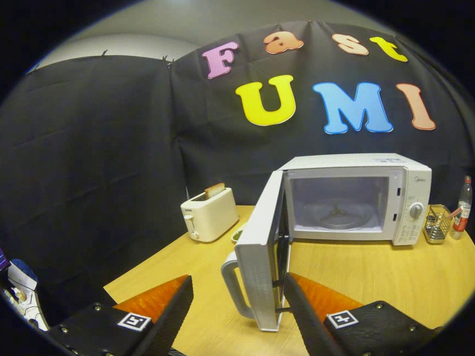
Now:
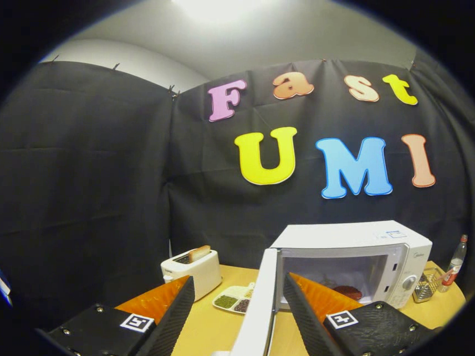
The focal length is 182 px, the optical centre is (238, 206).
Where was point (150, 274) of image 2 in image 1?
[174, 224]
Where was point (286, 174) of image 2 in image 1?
[289, 114]
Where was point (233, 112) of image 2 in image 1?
[230, 68]
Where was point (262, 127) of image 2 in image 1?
[260, 77]
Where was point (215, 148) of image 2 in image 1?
[218, 99]
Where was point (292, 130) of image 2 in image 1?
[289, 78]
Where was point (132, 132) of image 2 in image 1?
[135, 100]
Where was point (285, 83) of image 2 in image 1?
[275, 40]
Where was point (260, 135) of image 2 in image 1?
[259, 84]
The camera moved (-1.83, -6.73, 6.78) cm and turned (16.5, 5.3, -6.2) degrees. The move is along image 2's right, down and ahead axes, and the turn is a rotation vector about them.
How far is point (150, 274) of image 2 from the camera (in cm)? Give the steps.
Match in image 1: (174, 224)
Lens distortion: too large to triangulate
Estimated depth ≈ 84.6 cm
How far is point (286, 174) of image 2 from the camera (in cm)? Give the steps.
Match in image 1: (289, 114)
Lens distortion: too large to triangulate
Estimated depth ≈ 80.4 cm
